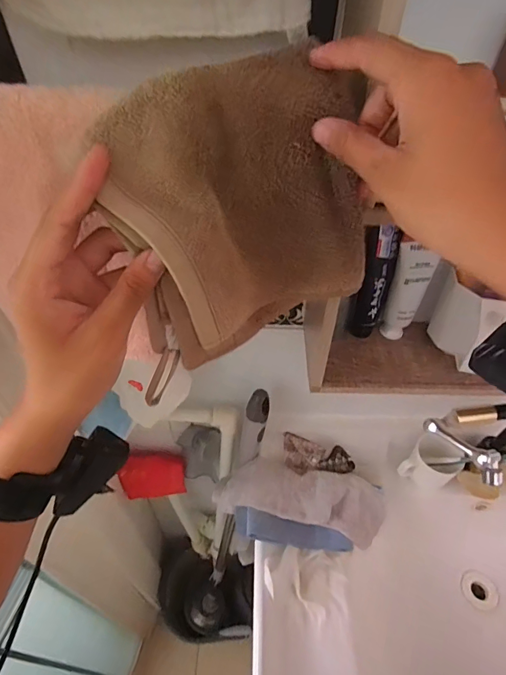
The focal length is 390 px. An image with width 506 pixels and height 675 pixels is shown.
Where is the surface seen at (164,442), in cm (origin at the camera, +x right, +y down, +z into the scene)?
(-17.5, 20.7, 77.7)

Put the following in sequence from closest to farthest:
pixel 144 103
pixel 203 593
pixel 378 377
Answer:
pixel 144 103
pixel 378 377
pixel 203 593

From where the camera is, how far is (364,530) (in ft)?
2.069

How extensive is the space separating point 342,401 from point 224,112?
1.826 feet

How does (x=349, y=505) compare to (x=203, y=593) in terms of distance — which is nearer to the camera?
(x=349, y=505)

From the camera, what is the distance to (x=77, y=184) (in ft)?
0.658

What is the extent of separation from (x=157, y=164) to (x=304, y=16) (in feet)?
0.568

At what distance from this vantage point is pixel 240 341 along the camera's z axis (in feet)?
1.030

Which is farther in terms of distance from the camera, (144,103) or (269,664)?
(269,664)

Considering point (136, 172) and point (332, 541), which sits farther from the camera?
point (332, 541)

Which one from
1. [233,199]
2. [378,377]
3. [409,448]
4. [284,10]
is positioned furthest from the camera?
[409,448]

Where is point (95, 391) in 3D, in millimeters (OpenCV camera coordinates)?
(-94, 32, 234)

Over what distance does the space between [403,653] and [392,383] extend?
15.46 inches

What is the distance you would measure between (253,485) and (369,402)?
244 millimetres

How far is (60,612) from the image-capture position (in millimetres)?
688

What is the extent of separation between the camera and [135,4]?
10.25 inches

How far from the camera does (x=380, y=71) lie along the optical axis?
0.610ft

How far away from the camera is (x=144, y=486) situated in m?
0.788

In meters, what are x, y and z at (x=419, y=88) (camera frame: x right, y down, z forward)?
(0.075, -0.112, 0.176)

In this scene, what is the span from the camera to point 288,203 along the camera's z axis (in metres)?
0.255

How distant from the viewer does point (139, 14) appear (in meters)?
0.265

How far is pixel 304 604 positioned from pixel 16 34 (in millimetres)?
735

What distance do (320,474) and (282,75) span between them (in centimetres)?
59.2
